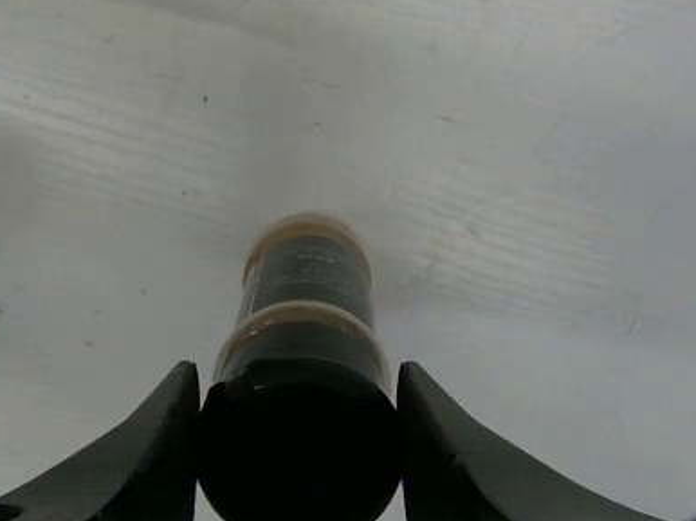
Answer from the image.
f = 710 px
<question>distance from camera to the spot at (621,478) (metres)?</question>
<answer>I'd say 0.257 metres.</answer>
<question>What's the distance from my viewpoint to the spot at (505,307) (metres)?</question>
<answer>0.234 metres, roughly.</answer>
<question>Is the spot at (192,87) less than 0.5 metres away from where the picture was taken? Write 1 for yes and 0 for no.</question>
<answer>1</answer>
<question>Can you estimate how far the spot at (505,307) is from the spot at (192,87) (metres)?</question>
<answer>It comes to 0.121 metres.</answer>
<question>What depth does the camera see the spot at (202,514) at (metres)?</question>
<answer>The camera is 0.259 metres from the spot at (202,514).</answer>
